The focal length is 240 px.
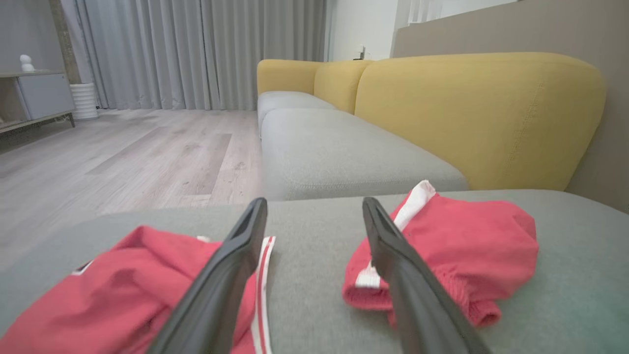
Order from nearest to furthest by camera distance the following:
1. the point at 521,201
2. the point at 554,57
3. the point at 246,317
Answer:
the point at 246,317 < the point at 521,201 < the point at 554,57

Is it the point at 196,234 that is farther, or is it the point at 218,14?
the point at 218,14

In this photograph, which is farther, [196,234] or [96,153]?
[96,153]

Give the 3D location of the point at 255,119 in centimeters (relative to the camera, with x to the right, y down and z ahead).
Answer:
(-70.0, -80.3, 281.1)

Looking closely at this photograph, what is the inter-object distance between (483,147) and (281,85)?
234.1cm

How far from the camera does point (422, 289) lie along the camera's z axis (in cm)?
6.4

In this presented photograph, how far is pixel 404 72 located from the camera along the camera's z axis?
1078mm

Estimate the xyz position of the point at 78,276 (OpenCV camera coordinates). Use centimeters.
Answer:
(-18.0, 6.8, 17.4)

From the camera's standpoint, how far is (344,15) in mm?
2512

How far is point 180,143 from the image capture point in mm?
1868

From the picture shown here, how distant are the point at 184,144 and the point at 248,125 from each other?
812 mm

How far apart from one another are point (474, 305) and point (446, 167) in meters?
0.613

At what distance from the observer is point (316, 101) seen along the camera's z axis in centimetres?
196.9

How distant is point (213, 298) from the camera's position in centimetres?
5.9

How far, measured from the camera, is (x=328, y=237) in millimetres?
317

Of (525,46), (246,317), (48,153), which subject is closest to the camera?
(246,317)

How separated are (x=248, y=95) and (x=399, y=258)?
145.33 inches

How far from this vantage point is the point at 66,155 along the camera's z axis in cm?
152.6

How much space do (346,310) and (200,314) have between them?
192mm

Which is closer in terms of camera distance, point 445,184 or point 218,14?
point 445,184

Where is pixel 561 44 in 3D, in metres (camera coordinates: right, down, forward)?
(0.807, -0.473, 0.733)

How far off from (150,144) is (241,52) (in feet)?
6.502

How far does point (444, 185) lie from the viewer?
2.188ft
